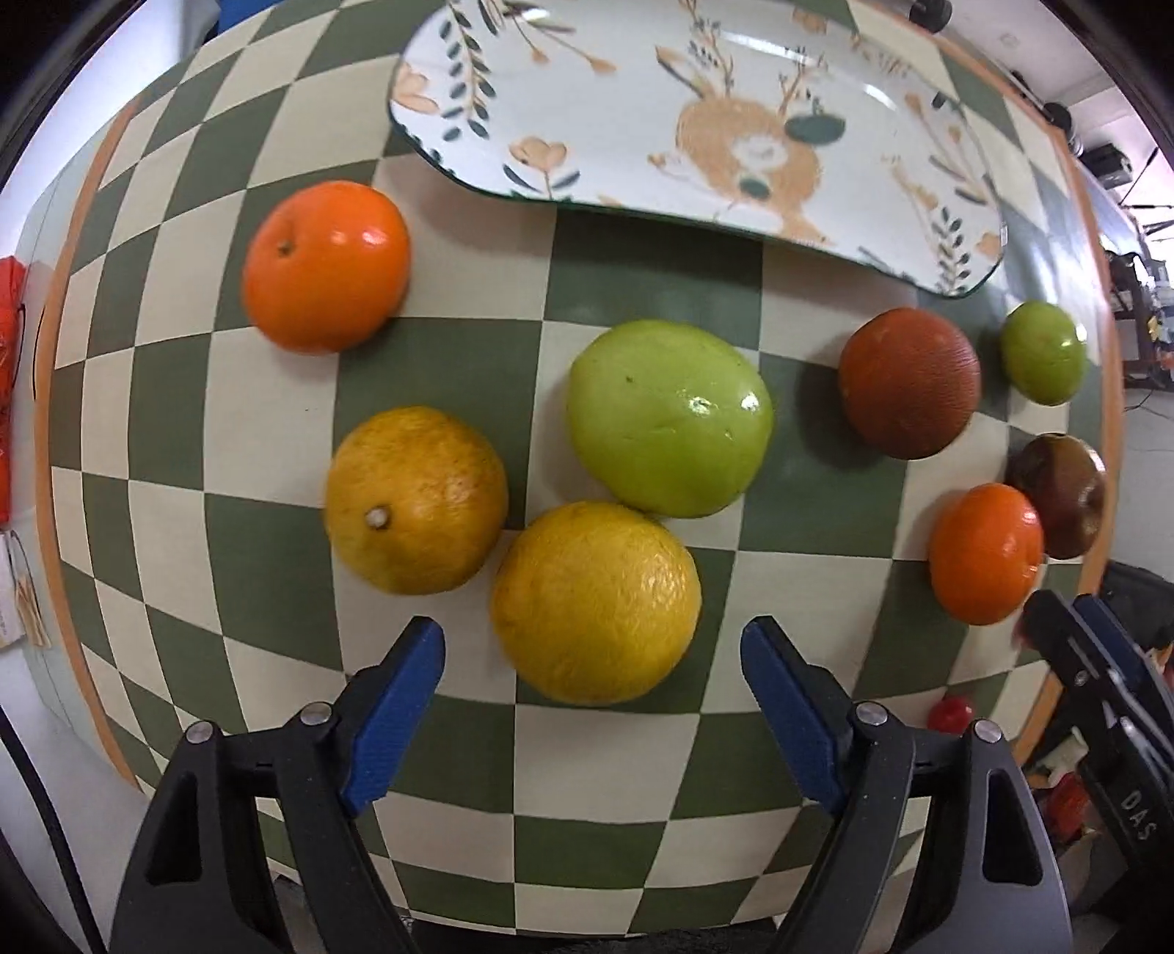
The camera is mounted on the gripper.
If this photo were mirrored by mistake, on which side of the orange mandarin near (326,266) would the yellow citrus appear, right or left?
left
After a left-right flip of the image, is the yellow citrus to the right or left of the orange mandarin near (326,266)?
left
